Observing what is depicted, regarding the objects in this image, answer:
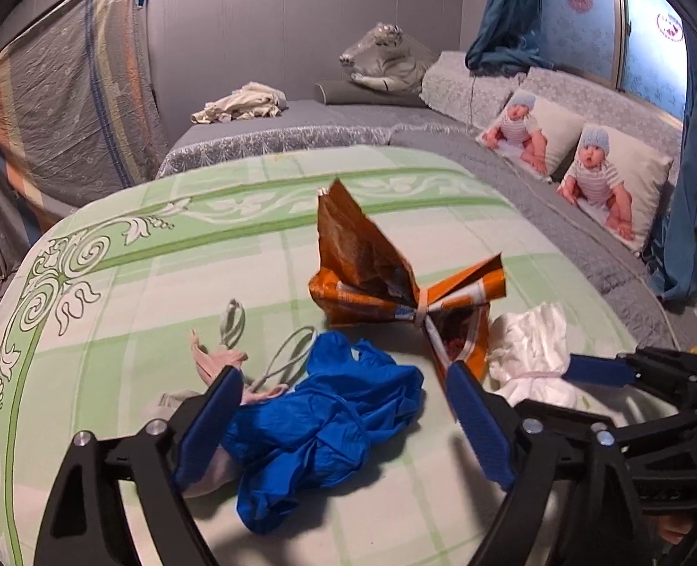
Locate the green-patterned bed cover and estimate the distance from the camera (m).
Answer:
[202, 262], 0.224 m

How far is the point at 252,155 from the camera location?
1.01 m

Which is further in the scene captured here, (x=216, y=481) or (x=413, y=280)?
(x=413, y=280)

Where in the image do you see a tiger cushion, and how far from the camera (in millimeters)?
[386,59], 1486 millimeters

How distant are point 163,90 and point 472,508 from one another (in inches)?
89.21

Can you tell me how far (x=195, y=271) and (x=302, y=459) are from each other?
176 mm

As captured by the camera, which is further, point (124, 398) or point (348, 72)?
point (348, 72)

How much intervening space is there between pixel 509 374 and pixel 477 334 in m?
0.03

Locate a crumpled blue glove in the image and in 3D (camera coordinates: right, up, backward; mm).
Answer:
[330,418], at (-8, -59, -117)

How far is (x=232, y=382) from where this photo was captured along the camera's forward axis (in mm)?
94

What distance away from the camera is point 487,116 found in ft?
4.03

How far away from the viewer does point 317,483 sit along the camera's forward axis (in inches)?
4.25

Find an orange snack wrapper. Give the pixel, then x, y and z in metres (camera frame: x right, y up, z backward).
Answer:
(382, 276), at (0.018, 0.003, -0.154)

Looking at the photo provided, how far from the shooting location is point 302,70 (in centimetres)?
157.1

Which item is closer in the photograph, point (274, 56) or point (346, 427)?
point (346, 427)

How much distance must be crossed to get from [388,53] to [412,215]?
184.8 cm

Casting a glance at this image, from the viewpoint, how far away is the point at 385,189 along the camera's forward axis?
31.8 centimetres

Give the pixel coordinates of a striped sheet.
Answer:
(61, 97)

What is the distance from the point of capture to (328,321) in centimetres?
18.8

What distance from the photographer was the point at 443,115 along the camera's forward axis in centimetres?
152.5

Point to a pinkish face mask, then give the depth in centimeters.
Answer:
(213, 363), 13.7 centimeters

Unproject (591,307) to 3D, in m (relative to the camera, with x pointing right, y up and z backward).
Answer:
(0.223, -0.021, -0.195)

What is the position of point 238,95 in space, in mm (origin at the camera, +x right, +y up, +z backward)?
(-580, 1008, -1236)
